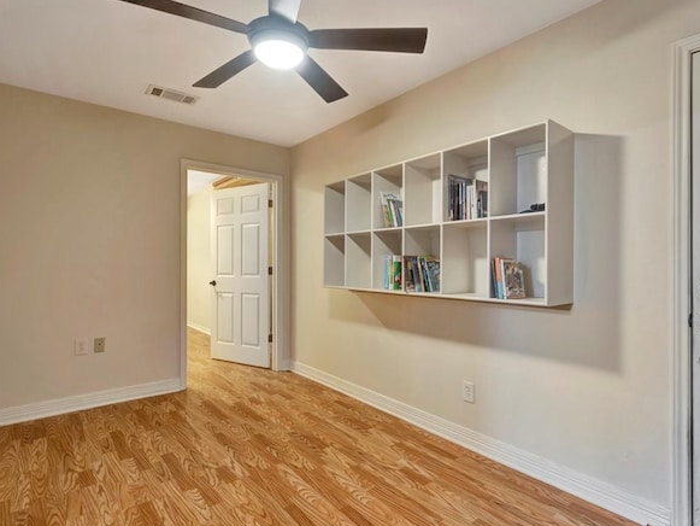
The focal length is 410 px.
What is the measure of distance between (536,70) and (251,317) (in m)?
3.39

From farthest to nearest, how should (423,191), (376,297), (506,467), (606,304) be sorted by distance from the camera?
(376,297) → (423,191) → (506,467) → (606,304)

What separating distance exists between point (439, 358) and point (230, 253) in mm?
2770

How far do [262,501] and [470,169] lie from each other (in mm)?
2130

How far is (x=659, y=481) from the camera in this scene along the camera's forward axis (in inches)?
67.9

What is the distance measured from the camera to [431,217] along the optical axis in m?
2.71

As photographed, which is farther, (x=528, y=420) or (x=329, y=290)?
(x=329, y=290)

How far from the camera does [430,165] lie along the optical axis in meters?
2.61

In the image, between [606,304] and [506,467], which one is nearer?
[606,304]

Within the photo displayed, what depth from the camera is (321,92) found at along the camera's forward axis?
2.16 m

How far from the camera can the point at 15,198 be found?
2839mm

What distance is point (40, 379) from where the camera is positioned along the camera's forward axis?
2.94 m

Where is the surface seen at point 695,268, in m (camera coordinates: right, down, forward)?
(1.39, 0.02, 1.64)

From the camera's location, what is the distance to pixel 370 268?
310 centimetres

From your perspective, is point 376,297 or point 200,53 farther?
point 376,297

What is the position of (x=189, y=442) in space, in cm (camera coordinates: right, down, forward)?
(-99, 111, 252)

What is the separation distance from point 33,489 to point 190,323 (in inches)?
195

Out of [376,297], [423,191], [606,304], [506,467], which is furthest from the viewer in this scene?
[376,297]

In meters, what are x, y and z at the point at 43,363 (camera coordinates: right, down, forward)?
(-2.23, 0.73, 2.95)

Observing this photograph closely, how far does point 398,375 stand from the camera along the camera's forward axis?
298 cm

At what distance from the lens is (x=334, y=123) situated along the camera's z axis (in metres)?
3.59

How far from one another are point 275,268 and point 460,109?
2389 mm

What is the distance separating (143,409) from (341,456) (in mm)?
1678
